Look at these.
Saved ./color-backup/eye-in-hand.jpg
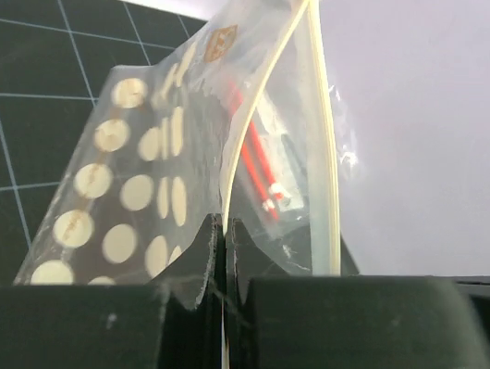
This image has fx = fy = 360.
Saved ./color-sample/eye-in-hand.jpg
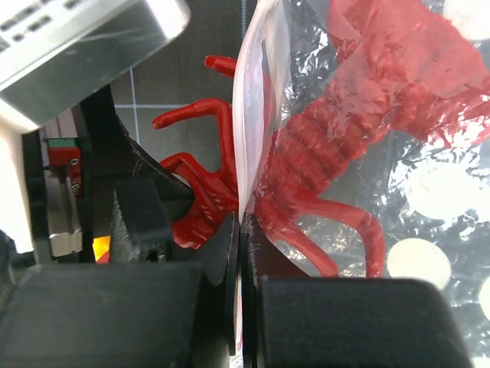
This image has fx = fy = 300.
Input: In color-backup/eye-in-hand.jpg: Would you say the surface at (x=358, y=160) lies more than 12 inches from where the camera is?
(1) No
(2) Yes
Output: 2
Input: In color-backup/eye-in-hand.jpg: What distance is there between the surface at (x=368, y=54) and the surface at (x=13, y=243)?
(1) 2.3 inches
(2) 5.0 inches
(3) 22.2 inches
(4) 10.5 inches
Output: 3
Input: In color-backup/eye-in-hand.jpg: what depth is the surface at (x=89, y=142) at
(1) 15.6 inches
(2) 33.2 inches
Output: 1
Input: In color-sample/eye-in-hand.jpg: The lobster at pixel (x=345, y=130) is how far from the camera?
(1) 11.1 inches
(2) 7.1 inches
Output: 2
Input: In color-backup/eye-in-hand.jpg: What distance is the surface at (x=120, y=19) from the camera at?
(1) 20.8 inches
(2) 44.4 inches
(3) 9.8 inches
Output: 1
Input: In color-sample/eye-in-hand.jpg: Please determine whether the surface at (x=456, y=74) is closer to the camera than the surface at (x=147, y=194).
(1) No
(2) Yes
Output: 1
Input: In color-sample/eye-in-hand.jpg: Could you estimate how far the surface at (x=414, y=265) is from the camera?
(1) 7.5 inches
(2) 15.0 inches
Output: 1
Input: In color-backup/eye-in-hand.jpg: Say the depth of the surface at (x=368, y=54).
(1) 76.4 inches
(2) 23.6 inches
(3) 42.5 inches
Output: 2
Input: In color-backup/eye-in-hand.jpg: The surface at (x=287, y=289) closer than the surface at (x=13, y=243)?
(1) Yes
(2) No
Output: 1
